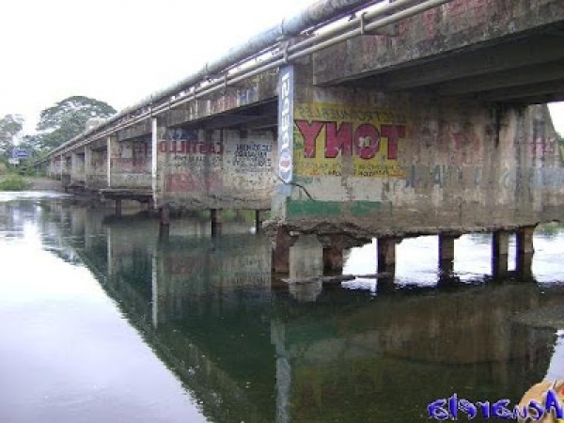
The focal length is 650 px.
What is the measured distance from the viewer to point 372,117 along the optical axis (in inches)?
607

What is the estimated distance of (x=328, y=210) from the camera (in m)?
14.9

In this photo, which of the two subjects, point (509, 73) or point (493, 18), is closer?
point (493, 18)

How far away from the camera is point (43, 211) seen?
38.9 m

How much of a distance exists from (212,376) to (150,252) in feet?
43.5

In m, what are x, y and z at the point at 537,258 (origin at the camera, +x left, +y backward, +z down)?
(-7.74, -19.58, 1.44)

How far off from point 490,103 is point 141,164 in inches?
1072

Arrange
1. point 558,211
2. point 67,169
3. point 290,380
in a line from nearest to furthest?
point 290,380 → point 558,211 → point 67,169

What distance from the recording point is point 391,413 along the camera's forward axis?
7.30 m

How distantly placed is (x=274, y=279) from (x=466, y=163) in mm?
6309

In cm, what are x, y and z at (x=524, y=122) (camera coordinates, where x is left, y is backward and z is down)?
(-677, -1806, -248)

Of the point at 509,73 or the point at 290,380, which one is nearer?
the point at 290,380

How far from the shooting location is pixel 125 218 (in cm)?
3494

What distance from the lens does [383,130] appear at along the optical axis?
1559 centimetres

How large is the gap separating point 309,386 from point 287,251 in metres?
6.55

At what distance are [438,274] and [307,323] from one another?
615cm

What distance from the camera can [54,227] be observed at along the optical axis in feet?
93.9

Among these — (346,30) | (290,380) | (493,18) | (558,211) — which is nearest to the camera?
(290,380)

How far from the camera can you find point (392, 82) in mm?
14711

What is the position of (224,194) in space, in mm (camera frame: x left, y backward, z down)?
(2558, -28578, -769)

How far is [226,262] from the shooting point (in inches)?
756

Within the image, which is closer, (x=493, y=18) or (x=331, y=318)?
(x=493, y=18)

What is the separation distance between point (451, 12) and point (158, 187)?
743 inches
